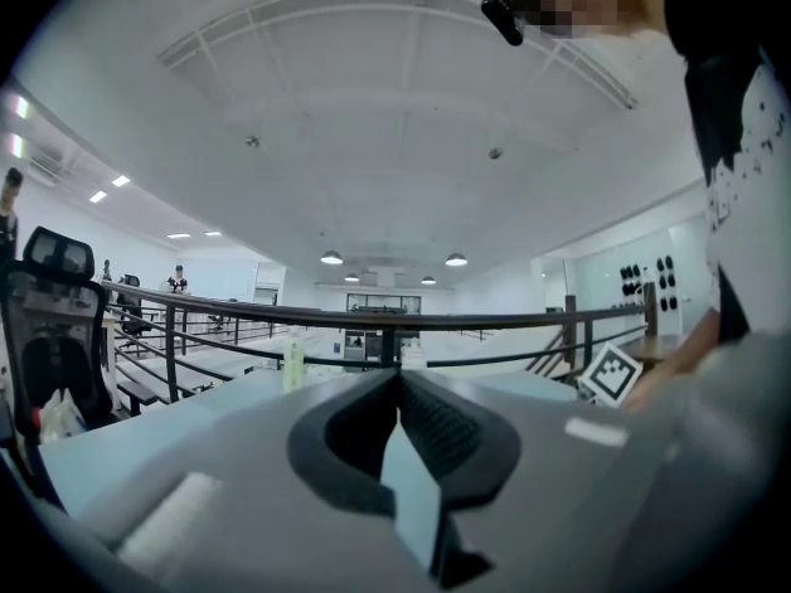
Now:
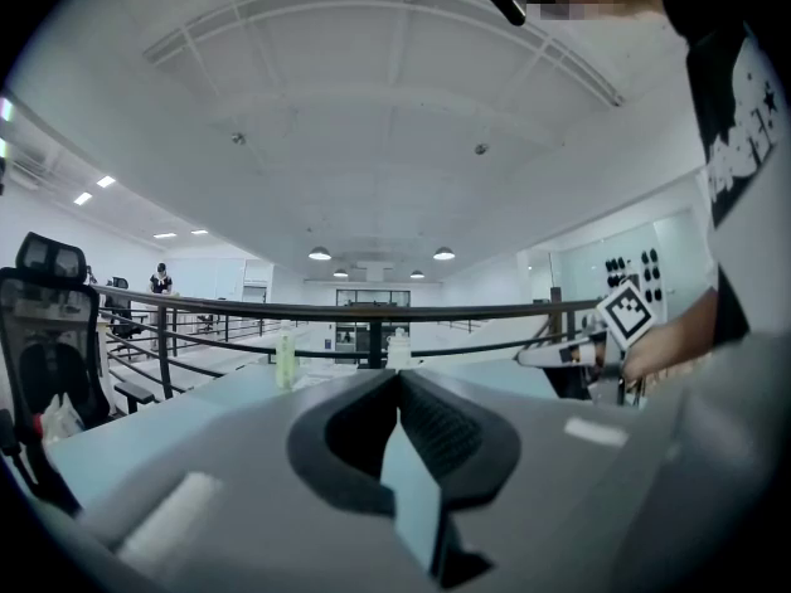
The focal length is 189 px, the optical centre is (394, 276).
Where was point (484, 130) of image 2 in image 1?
[497, 134]
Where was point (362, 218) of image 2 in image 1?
[374, 223]
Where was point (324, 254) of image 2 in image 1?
[335, 258]
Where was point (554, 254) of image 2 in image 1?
[569, 261]
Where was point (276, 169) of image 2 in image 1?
[289, 173]
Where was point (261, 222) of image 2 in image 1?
[274, 225]
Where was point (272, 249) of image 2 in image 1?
[284, 253]
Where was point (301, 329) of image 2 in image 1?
[311, 332]
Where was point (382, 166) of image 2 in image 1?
[394, 171]
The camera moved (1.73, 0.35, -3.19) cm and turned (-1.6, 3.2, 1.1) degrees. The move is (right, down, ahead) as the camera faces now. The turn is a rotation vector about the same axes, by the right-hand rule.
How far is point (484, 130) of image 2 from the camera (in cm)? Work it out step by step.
In image 1: (497, 134)
Lens distortion: too large to triangulate
Estimated depth ≈ 233.7 cm
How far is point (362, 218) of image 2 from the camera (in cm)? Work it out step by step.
In image 1: (374, 223)
Lens distortion: small
Without the rotation = (374, 223) rotated by (1.6, -3.2, -1.1) degrees = (362, 217)
Disparity in y = 217 - 218 = -1 px, too small to triangulate
Estimated depth ≈ 497.8 cm
